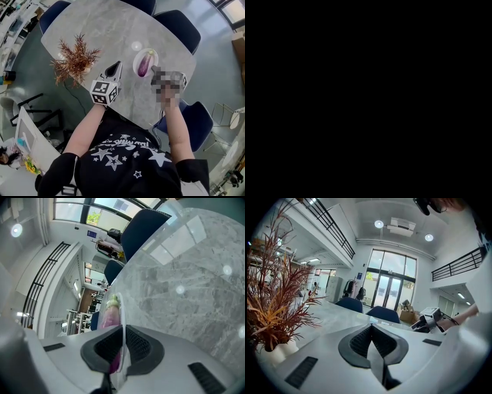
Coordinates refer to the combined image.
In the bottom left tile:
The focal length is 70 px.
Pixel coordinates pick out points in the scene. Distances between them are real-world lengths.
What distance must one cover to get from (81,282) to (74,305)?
1778 millimetres

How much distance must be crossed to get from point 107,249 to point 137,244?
298.3 centimetres

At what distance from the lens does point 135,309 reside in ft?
0.697

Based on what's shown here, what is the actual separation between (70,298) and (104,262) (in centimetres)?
340.9

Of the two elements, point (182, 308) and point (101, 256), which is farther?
point (101, 256)

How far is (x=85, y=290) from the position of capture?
184.40 inches

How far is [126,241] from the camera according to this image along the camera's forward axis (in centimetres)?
38.5

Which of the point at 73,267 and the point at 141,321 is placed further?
the point at 73,267

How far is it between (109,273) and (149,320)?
0.671 metres

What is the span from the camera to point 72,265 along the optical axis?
3.180 metres

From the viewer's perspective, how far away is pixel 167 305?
4.62 inches

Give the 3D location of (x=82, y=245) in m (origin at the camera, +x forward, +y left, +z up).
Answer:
(2.832, 2.249, 2.750)

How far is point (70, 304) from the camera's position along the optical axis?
13.806ft

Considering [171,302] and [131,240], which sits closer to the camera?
[171,302]

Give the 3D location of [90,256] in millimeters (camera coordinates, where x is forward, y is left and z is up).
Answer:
(3631, 2086, 2442)

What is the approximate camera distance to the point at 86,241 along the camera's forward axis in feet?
8.683

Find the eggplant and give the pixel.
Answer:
[109, 315]

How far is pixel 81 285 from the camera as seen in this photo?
461.1 centimetres
